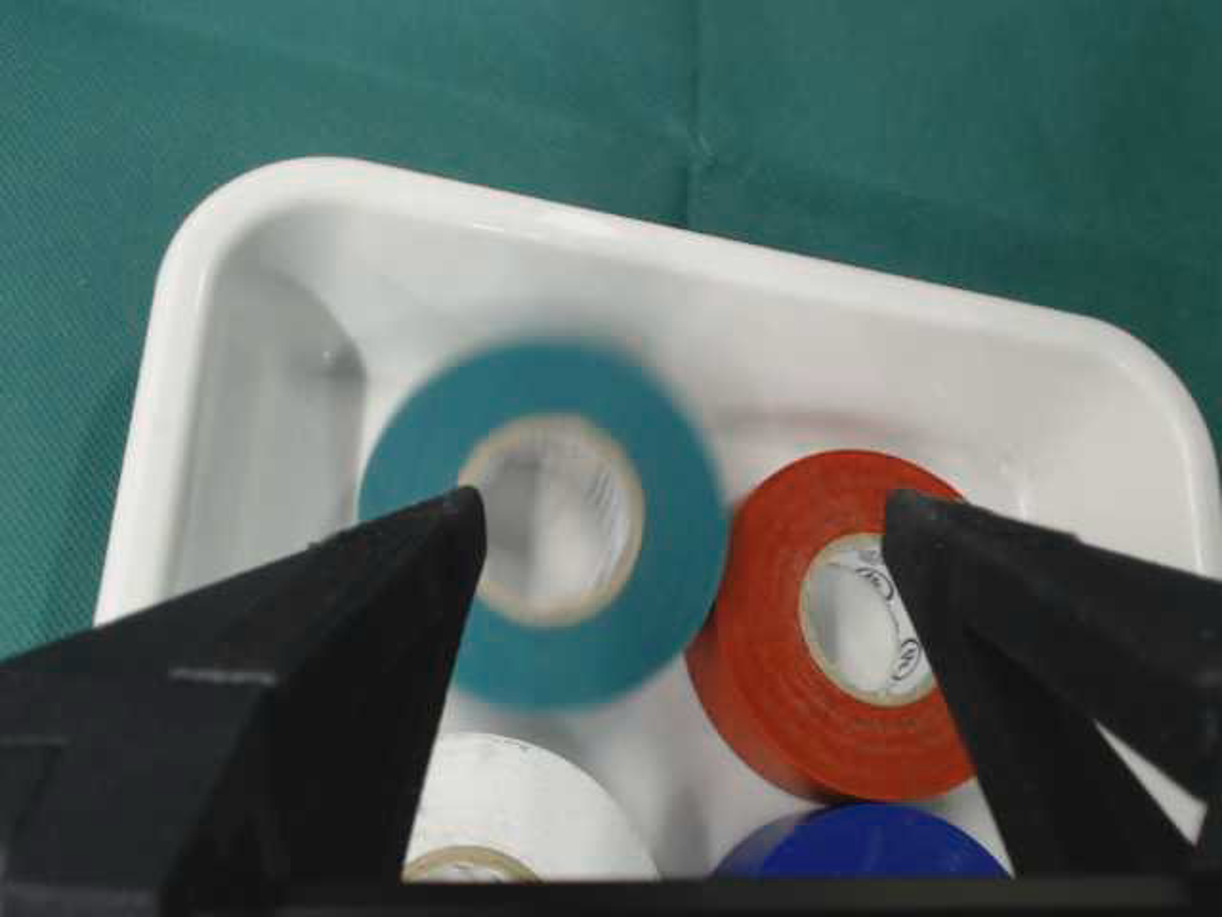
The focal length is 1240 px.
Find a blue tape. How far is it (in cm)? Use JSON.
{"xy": [871, 839], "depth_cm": 24.4}
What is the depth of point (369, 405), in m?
0.258
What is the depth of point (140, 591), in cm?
19.7
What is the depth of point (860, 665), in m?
0.274
